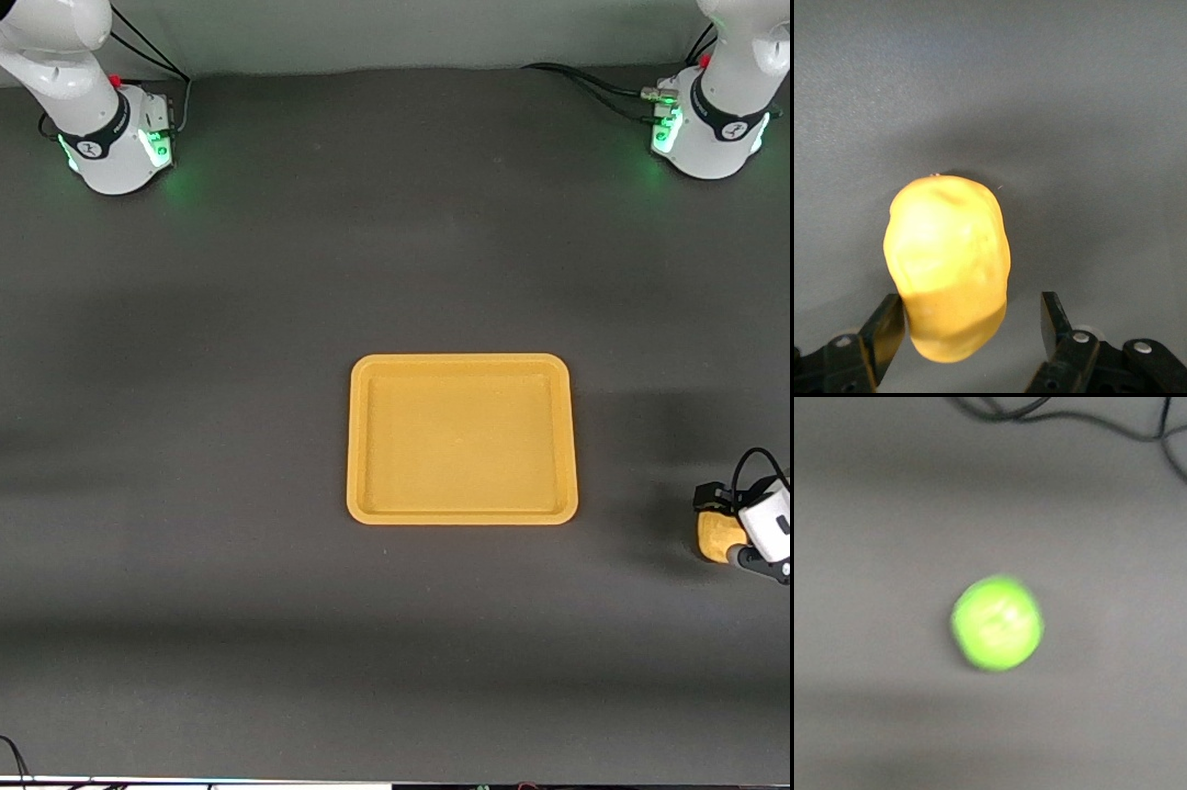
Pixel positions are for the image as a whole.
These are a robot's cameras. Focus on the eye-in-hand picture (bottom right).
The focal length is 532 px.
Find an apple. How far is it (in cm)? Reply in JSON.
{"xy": [998, 623], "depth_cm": 38.5}
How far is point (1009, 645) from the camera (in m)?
0.389
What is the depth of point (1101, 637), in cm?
45.6
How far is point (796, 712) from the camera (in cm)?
46.5
